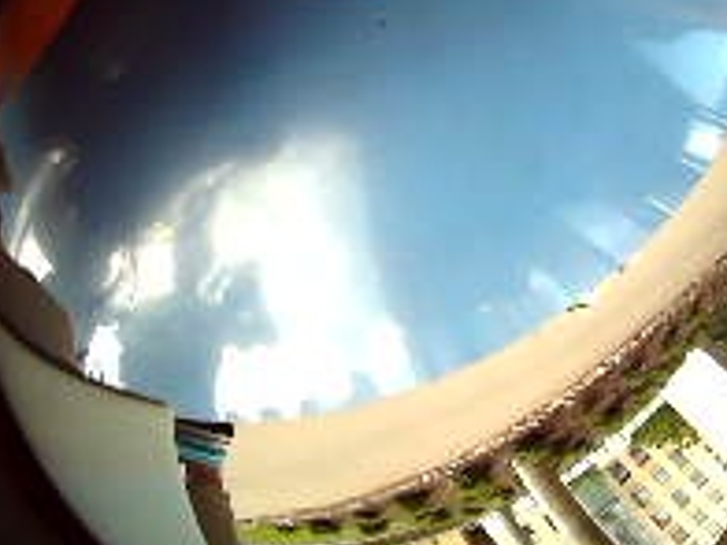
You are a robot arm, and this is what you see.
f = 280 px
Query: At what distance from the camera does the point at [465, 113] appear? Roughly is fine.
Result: I'd estimate 68mm.
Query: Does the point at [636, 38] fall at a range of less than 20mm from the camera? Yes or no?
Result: no
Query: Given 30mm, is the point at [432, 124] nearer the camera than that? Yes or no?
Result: no
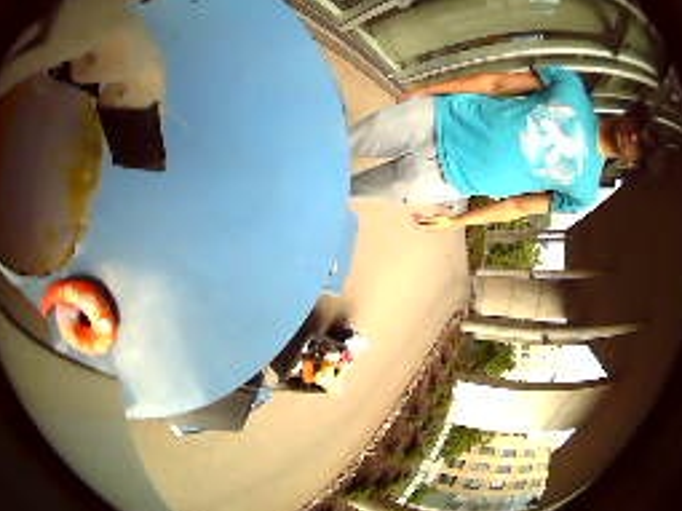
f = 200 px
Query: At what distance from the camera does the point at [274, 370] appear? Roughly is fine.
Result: I'd estimate 1134mm.
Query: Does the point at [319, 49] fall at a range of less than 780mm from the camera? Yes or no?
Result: yes
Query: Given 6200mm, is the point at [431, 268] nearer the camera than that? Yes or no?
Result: yes
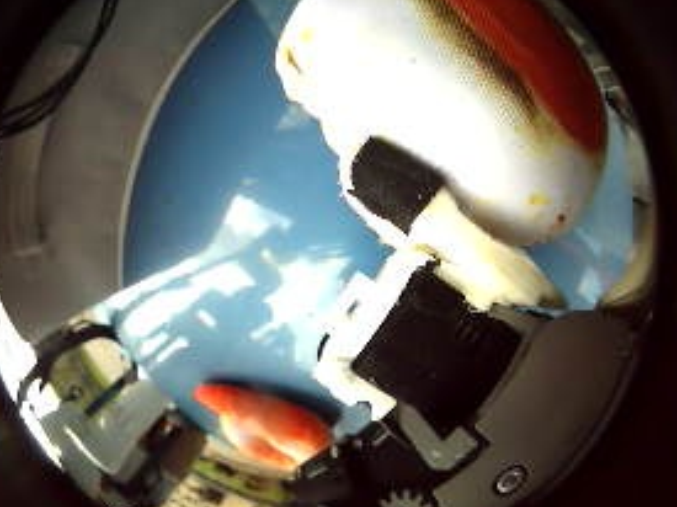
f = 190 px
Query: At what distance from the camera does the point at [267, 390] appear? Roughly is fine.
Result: I'd estimate 137mm.
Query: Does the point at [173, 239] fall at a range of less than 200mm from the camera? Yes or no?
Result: yes
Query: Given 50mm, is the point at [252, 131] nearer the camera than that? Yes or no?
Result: no
